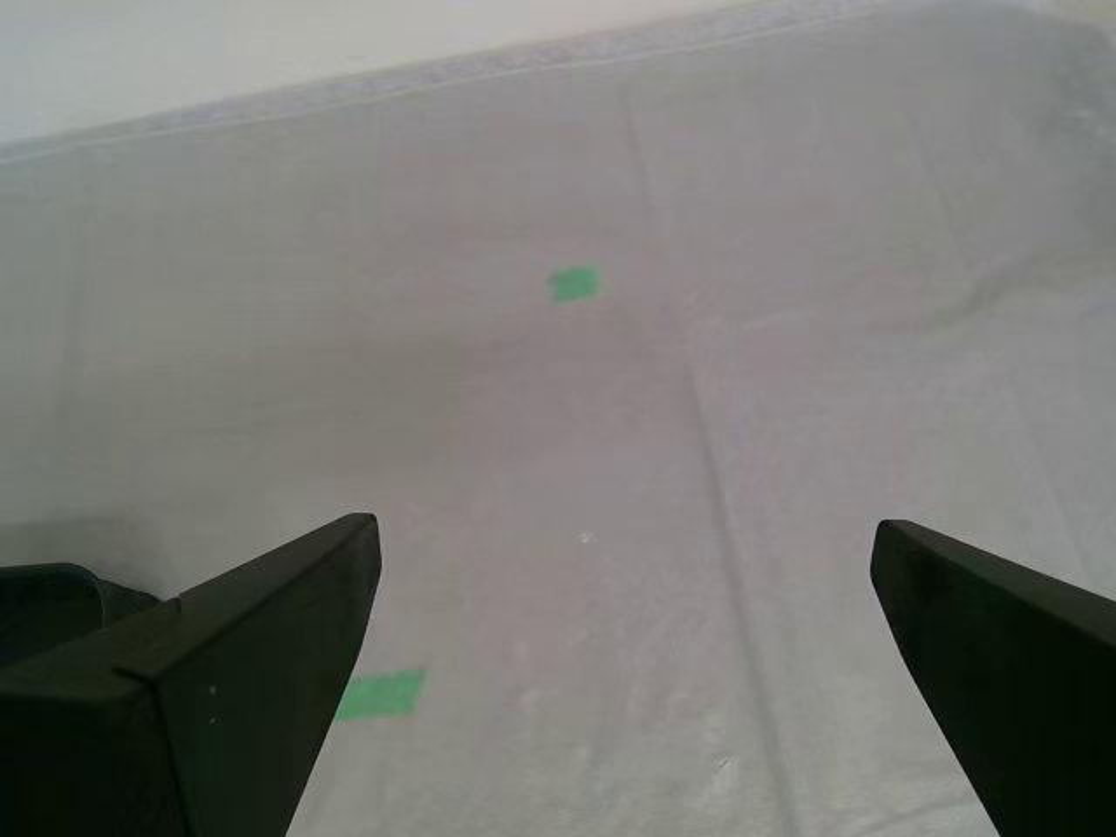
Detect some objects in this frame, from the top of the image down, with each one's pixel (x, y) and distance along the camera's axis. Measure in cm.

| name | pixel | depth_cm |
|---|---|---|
| green tape piece | [583, 281] | 40.0 |
| black container | [42, 607] | 34.5 |
| green tape piece | [393, 693] | 32.7 |

